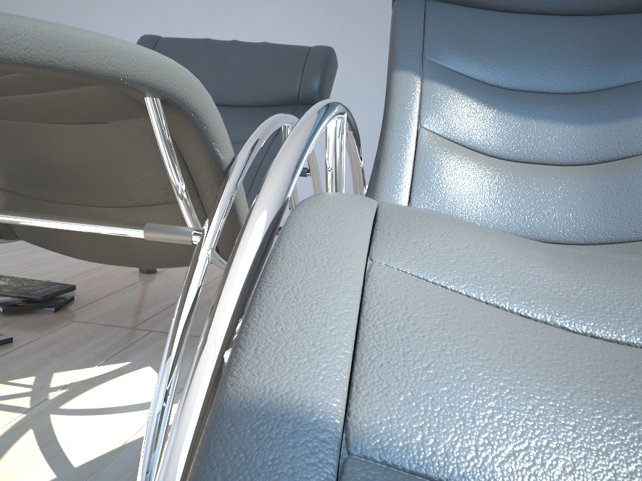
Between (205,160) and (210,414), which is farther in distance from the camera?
(205,160)

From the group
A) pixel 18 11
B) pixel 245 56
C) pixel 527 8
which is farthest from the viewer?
pixel 18 11

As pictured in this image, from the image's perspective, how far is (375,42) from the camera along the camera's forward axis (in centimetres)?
397

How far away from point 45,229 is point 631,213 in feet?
4.26

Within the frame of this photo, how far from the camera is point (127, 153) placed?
1.22m

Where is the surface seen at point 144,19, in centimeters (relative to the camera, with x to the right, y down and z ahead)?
(-114, -143, 419)

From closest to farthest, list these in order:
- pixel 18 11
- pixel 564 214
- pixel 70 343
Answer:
pixel 564 214 < pixel 70 343 < pixel 18 11

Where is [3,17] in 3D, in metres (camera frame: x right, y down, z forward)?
(-0.31, -0.22, 0.64)

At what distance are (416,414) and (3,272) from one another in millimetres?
2558

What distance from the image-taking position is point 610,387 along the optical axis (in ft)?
1.27

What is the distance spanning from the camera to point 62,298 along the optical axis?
7.16 feet

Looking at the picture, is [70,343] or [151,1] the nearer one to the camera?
[70,343]

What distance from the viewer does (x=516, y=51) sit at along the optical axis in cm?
150

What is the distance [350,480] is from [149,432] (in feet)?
2.42

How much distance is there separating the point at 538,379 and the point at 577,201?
994mm

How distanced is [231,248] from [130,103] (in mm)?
519

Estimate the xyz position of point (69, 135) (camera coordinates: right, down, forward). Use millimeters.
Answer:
(-454, -189, 1172)

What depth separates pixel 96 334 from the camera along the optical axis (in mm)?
1877

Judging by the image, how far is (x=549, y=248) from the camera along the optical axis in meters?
0.59

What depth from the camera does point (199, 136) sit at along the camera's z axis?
1.16 meters

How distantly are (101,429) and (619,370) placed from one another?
1.12 m

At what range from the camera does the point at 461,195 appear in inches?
51.0
